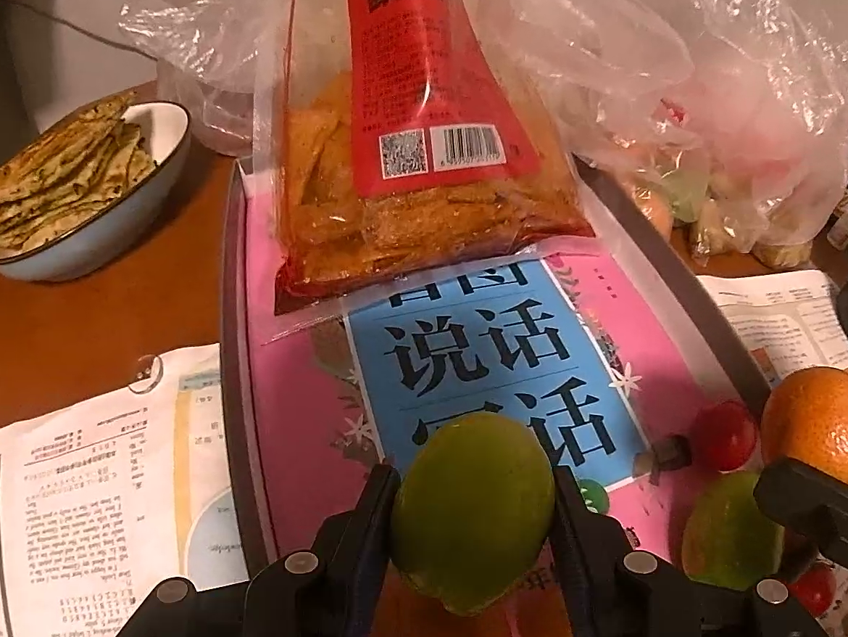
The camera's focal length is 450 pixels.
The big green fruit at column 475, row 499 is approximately 0.035 m in width.
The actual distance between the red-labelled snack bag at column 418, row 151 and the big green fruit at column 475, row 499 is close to 0.154 m.
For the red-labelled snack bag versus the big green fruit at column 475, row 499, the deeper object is the red-labelled snack bag.
